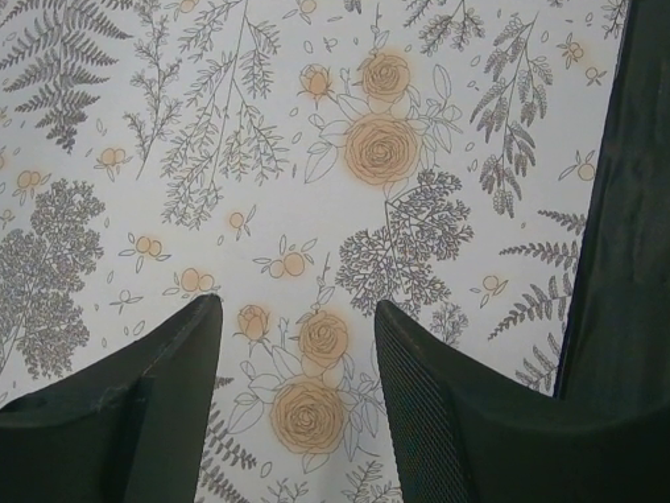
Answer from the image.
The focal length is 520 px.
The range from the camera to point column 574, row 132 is eleven inches.
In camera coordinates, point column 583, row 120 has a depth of eleven inches.
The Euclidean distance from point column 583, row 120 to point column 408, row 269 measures five inches.
